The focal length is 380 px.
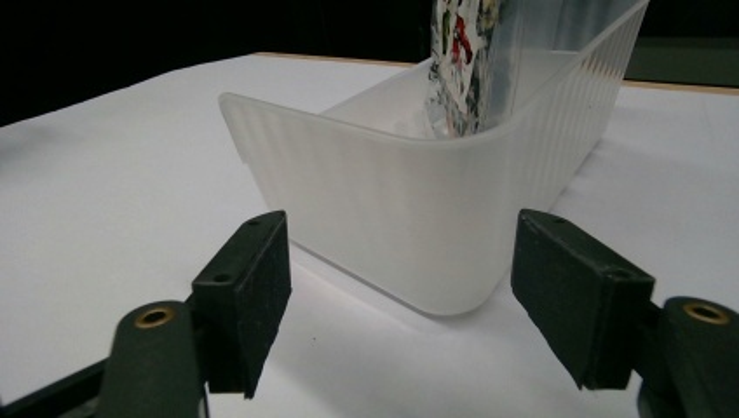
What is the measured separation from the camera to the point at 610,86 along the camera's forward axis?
226mm

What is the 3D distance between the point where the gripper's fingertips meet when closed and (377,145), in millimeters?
29

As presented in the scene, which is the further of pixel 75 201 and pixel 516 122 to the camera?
pixel 75 201

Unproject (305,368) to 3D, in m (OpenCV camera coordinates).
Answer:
(-0.026, 0.066, 0.157)

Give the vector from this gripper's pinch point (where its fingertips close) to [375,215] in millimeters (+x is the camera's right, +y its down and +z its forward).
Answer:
(-6, -4, 31)

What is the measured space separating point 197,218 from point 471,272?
0.192 meters

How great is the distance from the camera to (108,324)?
18.9 centimetres

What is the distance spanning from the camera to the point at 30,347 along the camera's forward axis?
7.18 inches

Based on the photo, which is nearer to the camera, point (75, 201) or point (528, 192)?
point (528, 192)

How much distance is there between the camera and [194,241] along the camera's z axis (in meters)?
0.236

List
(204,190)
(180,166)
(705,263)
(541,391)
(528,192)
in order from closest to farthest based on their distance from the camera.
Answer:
(541,391)
(528,192)
(705,263)
(204,190)
(180,166)

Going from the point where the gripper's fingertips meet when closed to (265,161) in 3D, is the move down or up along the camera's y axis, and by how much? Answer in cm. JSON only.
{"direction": "up", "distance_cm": 2.9}

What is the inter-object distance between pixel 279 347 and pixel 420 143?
4.36 inches

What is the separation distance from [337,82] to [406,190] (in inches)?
14.60

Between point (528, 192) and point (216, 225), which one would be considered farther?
point (216, 225)

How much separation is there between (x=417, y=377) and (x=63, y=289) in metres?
0.204

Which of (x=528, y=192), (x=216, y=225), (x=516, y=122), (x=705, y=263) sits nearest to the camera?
(x=516, y=122)

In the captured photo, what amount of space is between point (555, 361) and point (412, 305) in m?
0.062

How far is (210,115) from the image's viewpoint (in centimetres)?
42.0

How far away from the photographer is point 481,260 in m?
0.143

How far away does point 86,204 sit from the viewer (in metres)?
0.290

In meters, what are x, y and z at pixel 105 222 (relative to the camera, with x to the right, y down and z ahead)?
(-0.186, 0.009, 0.266)

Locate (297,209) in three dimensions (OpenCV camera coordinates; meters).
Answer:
(-0.036, 0.001, 0.189)

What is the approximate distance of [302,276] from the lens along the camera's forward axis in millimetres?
201

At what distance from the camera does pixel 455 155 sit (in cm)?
11.1

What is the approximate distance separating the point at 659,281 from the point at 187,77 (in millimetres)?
608

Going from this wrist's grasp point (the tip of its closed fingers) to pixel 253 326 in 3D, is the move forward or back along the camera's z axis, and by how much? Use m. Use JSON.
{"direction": "back", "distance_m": 0.040}
